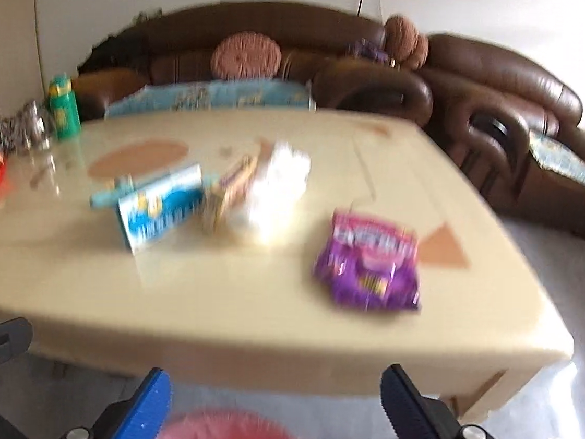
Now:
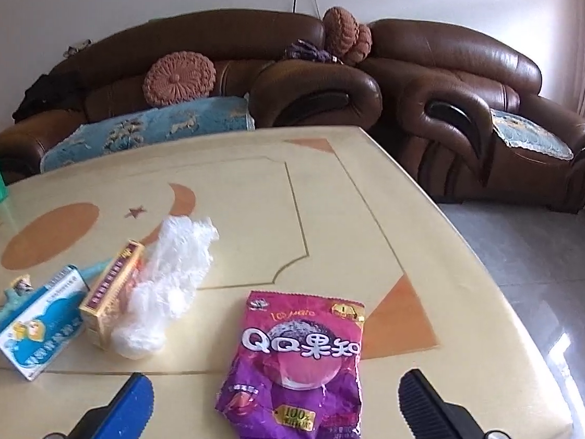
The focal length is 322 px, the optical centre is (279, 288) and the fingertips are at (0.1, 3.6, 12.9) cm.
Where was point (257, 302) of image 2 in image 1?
[341, 214]
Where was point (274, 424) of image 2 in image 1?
[358, 285]
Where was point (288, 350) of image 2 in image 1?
[367, 244]
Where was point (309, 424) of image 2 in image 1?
[383, 290]
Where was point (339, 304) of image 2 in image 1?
[401, 226]
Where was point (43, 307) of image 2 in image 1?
[166, 187]
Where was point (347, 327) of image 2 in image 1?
[407, 240]
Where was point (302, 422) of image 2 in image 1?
[378, 288]
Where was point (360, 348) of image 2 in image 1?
[416, 255]
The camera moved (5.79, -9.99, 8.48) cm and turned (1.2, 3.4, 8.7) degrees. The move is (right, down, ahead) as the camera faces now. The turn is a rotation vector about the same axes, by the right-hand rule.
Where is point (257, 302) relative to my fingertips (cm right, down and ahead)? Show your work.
Match in image 1: (341, 214)
Lens distortion: small
With the camera's turn undone = (341, 214) rotated by (-1.2, -3.4, -8.7) degrees = (310, 215)
Shift in y = 215 - 302 = -87 px
Pixels from centre = 215 - 288 = -73 px
Depth = (focal length * move down - pixels from centre * move ahead) / shift = (322 * (-9.99) - (-73) * 8.48) / (-87) = (-3216.78 - (-619.04)) / (-87) = -2597.74 / (-87) = 29.9 cm
Right of the camera = (x - centre x) * depth / focal length = (257 - 279) * 29.9 / 322 = -2.0 cm
Down from the camera = (y - centre y) * depth / focal length = (302 - 288) * 29.9 / 322 = 1.3 cm
From the fingertips = (right, down, depth) - fingertips = (-2.0, 1.3, 29.9) - (0.1, 3.6, 12.9) = (-2.1, -2.3, 17.0) cm
Between the fingers? no
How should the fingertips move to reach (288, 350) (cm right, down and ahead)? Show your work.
Match in image 1: (367, 244)
Lens distortion: small
With the camera's turn undone = (367, 244) rotated by (-1.2, -3.4, -8.7) degrees = (340, 240)
Shift in y = 240 - 350 = -110 px
Pixels from centre = 240 - 288 = -48 px
Depth = (focal length * move down - pixels from centre * move ahead) / shift = (322 * (-9.99) - (-48) * 8.48) / (-110) = (-3216.78 - (-407.04)) / (-110) = -2809.74 / (-110) = 25.5 cm
Right of the camera = (x - centre x) * depth / focal length = (288 - 279) * 25.5 / 322 = 0.7 cm
Down from the camera = (y - centre y) * depth / focal length = (350 - 288) * 25.5 / 322 = 4.9 cm
From the fingertips = (right, down, depth) - fingertips = (0.7, 4.9, 25.5) - (0.1, 3.6, 12.9) = (0.6, 1.3, 12.6) cm
Between the fingers? no
